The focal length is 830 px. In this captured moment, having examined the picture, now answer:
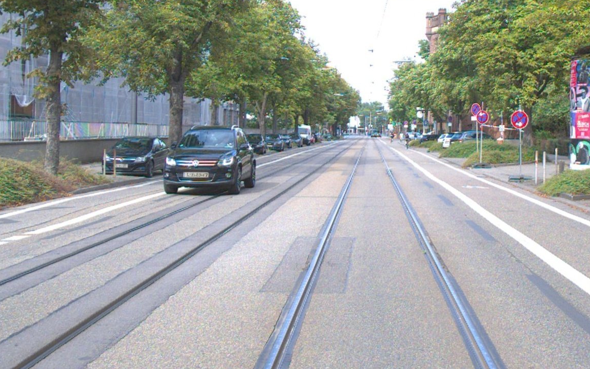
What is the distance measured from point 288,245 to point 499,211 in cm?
675

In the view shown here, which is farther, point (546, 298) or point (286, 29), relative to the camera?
point (286, 29)

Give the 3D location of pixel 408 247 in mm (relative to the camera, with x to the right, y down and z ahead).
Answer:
(1517, 804, 11004)

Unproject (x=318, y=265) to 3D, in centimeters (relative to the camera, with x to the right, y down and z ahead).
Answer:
(27, 88, 953)

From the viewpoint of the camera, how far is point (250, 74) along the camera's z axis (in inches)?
2169

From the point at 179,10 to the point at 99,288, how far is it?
25.5 meters

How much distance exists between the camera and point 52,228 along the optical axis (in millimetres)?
13994

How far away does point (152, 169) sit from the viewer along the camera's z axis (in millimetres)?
30184

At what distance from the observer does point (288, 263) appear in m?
9.75

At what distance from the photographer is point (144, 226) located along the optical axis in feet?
44.5

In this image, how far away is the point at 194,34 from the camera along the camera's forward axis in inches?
1449

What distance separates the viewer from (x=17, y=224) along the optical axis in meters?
14.8

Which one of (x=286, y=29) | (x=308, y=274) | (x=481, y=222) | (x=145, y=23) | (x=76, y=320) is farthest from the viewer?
(x=286, y=29)

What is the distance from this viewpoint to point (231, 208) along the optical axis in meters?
16.8

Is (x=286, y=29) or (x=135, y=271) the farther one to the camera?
(x=286, y=29)

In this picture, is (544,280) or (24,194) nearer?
(544,280)

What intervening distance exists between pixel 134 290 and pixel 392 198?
12174mm

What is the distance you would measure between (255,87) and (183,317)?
160 feet

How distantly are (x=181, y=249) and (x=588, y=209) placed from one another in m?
10.2

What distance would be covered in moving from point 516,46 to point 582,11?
20.6 m

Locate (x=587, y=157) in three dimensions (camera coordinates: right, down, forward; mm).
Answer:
(9736, -842, 26749)

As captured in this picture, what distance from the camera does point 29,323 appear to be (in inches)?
270

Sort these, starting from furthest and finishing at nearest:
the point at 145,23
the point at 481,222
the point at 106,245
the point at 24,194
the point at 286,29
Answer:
the point at 286,29 → the point at 145,23 → the point at 24,194 → the point at 481,222 → the point at 106,245
